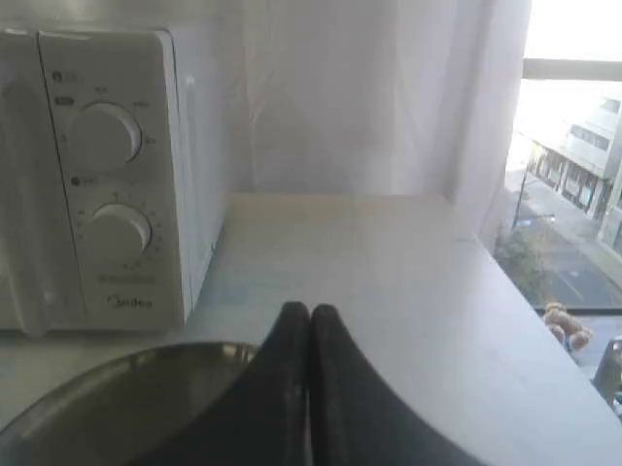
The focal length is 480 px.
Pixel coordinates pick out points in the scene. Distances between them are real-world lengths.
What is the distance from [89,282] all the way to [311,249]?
293 mm

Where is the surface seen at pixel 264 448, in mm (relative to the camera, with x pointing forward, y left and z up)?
(62, 6, -30)

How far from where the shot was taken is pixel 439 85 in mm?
754

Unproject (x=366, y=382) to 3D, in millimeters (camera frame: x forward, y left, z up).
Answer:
(82, -10, -29)

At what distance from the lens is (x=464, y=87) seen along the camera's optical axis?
0.759m

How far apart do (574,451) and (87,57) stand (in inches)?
17.09

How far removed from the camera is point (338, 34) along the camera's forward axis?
2.353 feet

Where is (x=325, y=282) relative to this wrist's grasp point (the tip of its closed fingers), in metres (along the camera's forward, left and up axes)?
(0.428, -0.018, -0.048)

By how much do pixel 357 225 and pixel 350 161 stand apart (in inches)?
5.78

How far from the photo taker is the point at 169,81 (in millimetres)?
341

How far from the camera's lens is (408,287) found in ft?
1.785

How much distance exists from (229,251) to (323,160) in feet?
0.870

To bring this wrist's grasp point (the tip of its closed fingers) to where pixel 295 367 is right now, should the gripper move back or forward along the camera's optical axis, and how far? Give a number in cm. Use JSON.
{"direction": "back", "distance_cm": 3.4}

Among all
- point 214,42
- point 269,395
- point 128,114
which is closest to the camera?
point 269,395

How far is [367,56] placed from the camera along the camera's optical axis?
732mm

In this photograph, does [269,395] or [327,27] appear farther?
[327,27]

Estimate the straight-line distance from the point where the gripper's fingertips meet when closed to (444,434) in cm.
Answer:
28.8

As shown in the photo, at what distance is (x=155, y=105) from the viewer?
0.337 m

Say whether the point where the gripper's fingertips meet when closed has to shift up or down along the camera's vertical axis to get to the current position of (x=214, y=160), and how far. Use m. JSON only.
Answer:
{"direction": "up", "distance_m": 0.094}

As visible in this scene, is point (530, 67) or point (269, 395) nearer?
point (269, 395)

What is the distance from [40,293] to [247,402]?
0.390 meters

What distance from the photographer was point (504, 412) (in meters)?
0.378

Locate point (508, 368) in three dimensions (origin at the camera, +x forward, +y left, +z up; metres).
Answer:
(0.424, -0.175, -0.137)

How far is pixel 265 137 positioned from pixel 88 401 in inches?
19.83

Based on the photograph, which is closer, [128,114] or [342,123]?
[128,114]

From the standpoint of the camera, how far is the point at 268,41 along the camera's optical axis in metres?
0.718

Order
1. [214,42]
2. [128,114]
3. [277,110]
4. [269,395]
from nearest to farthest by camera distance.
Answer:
[269,395], [128,114], [214,42], [277,110]
